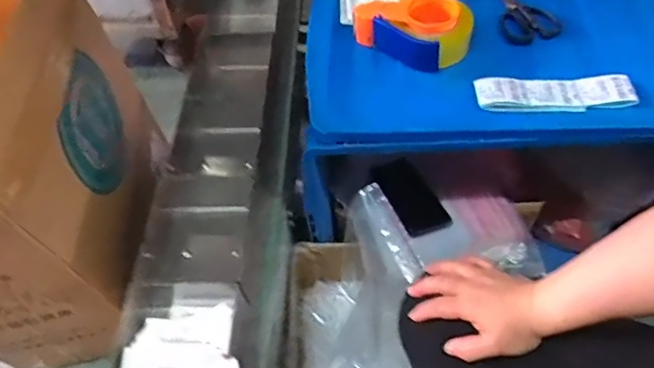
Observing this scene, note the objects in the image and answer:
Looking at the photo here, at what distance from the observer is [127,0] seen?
124.0 centimetres

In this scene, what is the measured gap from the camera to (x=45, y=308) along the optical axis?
78.9 centimetres

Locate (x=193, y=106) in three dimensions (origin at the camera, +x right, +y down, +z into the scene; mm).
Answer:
(-228, -136, 910)

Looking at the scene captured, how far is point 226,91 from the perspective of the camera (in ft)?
3.153

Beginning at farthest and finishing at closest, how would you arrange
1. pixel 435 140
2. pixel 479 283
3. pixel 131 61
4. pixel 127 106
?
1. pixel 131 61
2. pixel 127 106
3. pixel 435 140
4. pixel 479 283

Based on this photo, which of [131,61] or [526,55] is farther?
[131,61]

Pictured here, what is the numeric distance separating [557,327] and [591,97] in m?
0.365

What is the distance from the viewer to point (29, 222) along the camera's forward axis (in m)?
0.653

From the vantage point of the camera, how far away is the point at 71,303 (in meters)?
0.790

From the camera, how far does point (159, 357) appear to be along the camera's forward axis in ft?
2.010

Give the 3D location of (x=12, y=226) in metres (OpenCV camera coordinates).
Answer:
(-0.365, 0.046, 0.635)

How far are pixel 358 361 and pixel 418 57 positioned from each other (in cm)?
50.1

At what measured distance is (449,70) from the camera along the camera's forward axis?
2.600 ft

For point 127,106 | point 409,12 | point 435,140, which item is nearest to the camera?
point 435,140

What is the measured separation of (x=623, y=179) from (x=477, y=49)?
0.380 m

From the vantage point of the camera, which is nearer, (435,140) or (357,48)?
(435,140)

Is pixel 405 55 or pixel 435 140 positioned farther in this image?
pixel 405 55

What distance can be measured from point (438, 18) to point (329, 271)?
0.482 m

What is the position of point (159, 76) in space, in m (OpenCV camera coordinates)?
(-0.435, -0.283, 1.371)

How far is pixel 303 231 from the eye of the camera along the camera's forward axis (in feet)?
3.036

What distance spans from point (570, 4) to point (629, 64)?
14.2 centimetres

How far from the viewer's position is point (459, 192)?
1.060 metres

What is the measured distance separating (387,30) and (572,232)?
1.790 feet
